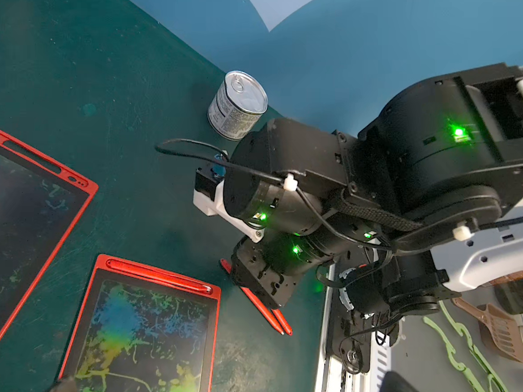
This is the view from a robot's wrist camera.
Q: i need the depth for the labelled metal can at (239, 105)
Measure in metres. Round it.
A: 0.42
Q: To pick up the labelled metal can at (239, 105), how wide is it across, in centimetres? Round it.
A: 7
